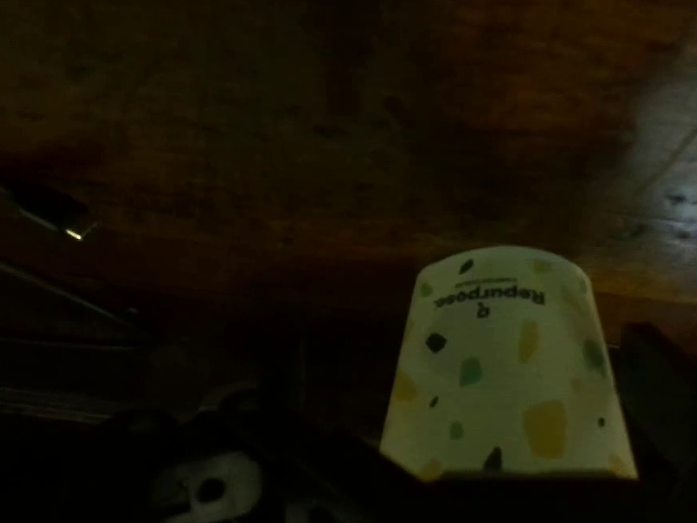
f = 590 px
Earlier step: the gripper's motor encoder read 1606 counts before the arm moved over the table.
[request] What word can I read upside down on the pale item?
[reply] Repurpose.
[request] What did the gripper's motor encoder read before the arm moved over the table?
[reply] It read 1606 counts.
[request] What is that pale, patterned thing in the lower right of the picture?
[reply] It is a cup with a speckled pattern.
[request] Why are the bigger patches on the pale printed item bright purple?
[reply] They aren't purple; they're yellow and green.
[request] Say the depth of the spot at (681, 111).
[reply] 135 millimeters
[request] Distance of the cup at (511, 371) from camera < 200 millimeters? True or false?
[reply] True
